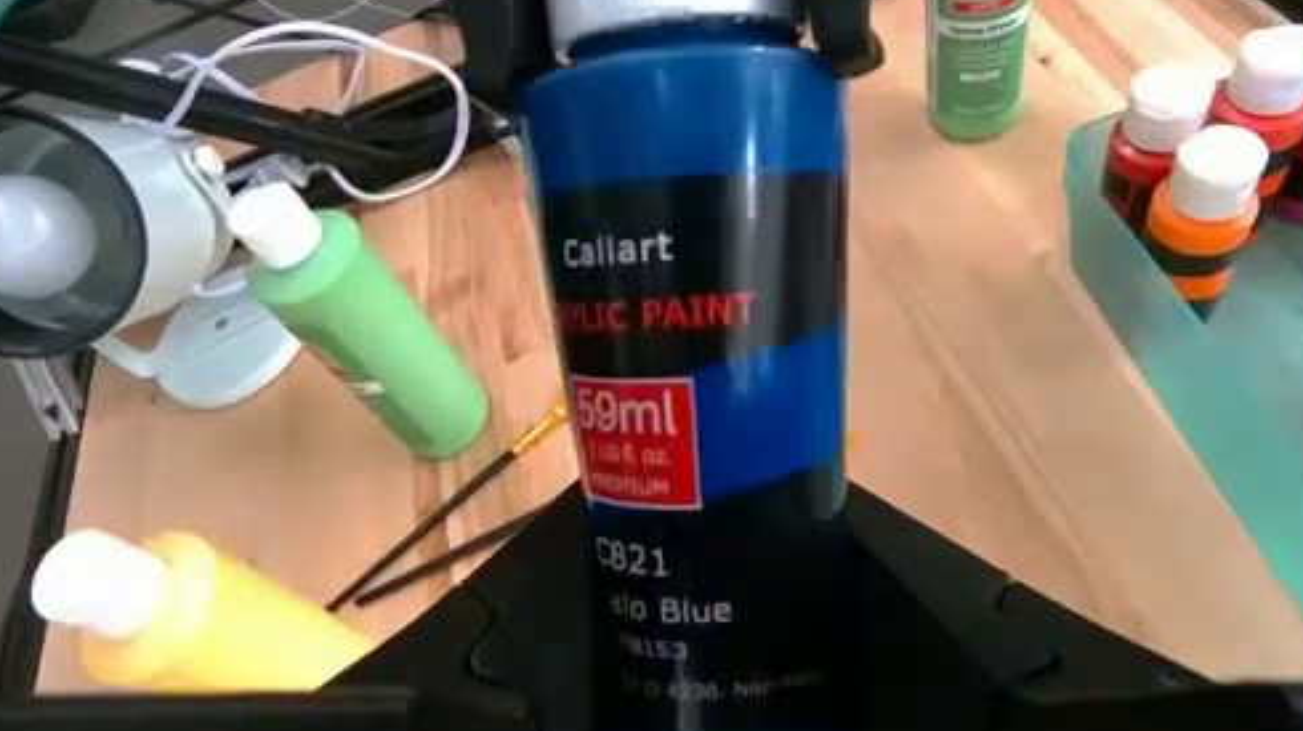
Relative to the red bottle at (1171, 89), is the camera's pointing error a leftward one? yes
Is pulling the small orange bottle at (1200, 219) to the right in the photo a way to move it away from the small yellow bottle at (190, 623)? yes
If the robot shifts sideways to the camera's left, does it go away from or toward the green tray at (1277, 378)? away from
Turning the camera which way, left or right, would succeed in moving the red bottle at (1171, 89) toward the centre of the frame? right
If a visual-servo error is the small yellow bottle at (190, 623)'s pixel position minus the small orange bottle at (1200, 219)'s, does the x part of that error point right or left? left
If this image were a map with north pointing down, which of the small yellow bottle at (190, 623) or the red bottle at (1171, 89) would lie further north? the small yellow bottle
